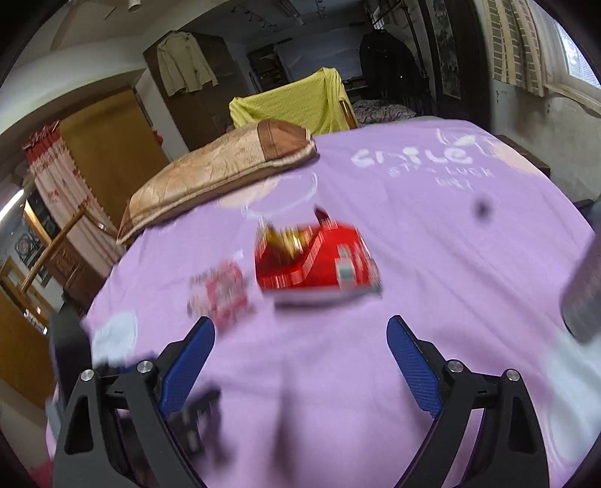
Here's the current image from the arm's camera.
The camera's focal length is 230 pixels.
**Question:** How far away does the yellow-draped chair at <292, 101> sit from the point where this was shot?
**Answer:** 949mm.

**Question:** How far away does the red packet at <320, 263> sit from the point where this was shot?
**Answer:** 195mm.

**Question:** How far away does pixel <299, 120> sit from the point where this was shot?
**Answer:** 1011mm.

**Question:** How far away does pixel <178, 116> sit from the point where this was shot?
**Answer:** 1797mm.

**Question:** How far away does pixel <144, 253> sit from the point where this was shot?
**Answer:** 441mm.

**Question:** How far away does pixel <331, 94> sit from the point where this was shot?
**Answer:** 906mm.

